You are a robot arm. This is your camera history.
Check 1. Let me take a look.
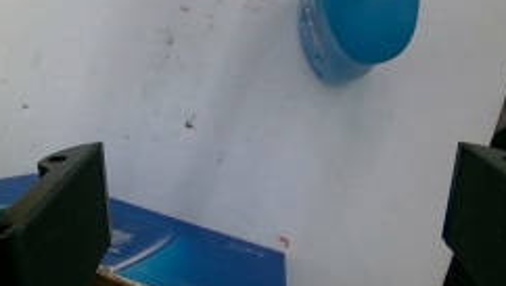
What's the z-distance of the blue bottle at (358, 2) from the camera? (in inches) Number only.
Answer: 9
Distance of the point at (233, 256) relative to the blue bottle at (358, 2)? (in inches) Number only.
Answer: 8
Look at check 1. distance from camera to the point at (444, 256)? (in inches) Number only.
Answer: 16
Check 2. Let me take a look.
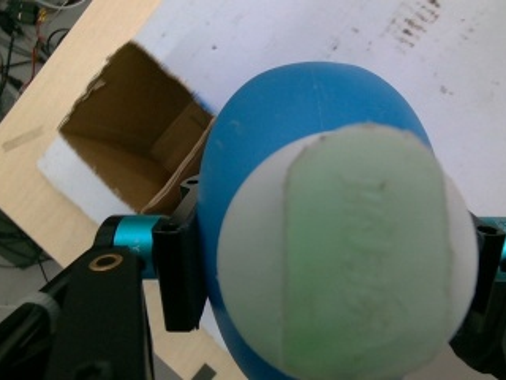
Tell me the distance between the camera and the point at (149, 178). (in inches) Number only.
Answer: 14
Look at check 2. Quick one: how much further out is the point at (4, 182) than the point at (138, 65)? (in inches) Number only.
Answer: 8
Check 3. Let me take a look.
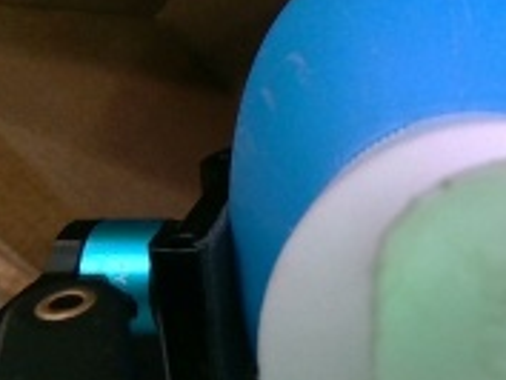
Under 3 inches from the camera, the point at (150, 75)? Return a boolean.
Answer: False
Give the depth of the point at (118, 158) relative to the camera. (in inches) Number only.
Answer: 5
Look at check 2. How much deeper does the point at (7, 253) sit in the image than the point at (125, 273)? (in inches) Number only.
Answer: 42
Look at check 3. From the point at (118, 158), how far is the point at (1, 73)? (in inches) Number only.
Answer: 1
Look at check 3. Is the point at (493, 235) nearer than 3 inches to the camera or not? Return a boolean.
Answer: True
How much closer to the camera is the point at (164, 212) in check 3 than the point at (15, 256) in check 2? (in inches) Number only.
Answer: 39
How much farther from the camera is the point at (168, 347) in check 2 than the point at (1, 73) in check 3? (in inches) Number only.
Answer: 13
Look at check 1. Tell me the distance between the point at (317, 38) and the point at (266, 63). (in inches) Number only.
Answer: 4
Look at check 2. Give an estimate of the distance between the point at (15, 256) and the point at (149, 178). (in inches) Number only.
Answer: 41
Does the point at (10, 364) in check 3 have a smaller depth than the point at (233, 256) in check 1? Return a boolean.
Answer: True
